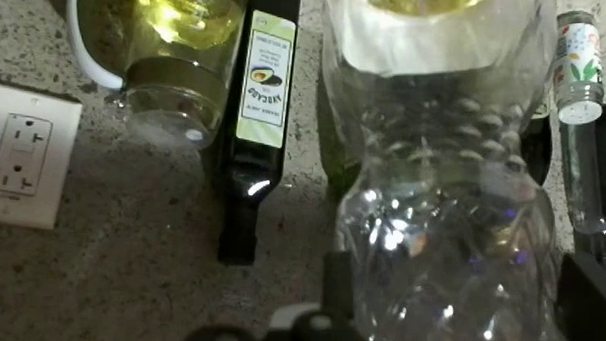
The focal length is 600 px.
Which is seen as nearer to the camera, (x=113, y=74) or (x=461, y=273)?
(x=461, y=273)

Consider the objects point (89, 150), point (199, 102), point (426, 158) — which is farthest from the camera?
point (89, 150)

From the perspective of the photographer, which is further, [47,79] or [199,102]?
[47,79]

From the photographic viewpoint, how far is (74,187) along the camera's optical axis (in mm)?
510

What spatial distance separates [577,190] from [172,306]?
1.569 feet

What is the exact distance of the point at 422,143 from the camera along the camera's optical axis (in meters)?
0.196

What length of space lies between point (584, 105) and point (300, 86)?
0.920 ft

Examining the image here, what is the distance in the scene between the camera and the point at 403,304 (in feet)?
0.559

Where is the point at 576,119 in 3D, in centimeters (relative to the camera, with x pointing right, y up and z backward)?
(27.2, 5.1, -58.7)

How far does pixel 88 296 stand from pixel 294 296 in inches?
6.87

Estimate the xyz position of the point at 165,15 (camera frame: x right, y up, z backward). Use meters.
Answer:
(-0.107, 0.122, -0.497)

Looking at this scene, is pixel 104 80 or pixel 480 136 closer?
pixel 480 136

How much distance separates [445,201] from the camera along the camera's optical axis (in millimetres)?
183

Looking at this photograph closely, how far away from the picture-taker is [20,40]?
21.19 inches

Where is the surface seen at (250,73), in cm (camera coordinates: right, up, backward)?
(-4.5, 8.4, -54.0)

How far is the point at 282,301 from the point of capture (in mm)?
540

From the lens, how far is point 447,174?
0.188 m

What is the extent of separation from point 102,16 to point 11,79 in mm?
94

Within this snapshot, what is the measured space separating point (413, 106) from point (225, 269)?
1.189 ft

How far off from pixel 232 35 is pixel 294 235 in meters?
0.187

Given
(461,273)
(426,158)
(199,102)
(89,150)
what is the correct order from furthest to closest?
1. (89,150)
2. (199,102)
3. (426,158)
4. (461,273)

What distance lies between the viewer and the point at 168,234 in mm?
524

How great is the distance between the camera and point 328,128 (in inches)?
24.49
